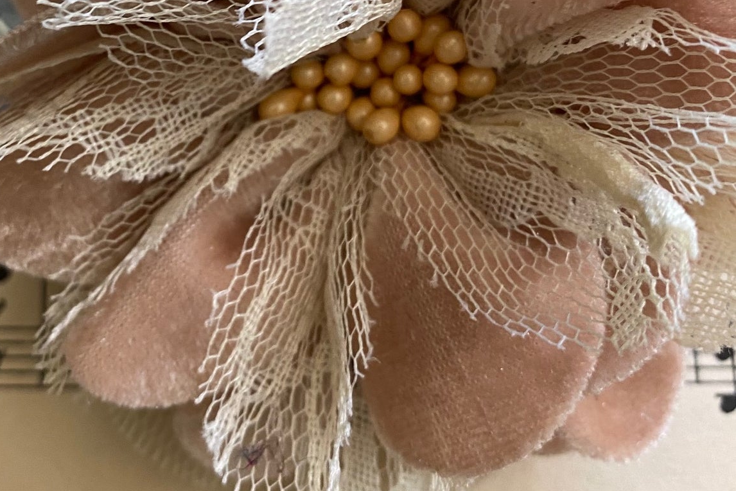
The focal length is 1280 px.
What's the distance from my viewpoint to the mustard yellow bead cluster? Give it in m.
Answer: Judging by eye, the mustard yellow bead cluster is 0.126 m from the camera.
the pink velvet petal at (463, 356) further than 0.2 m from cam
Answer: No.
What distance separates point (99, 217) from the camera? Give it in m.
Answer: Point (99, 217) appears at a camera distance of 0.133 m.
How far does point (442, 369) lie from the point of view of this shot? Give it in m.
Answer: Point (442, 369) lies at roughly 0.123 m from the camera.
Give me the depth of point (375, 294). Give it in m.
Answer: From the lens, point (375, 294) is about 0.127 m away.
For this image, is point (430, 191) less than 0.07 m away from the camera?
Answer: No.
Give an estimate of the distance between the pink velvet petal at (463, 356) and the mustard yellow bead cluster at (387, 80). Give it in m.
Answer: The pink velvet petal at (463, 356) and the mustard yellow bead cluster at (387, 80) are 0.027 m apart.
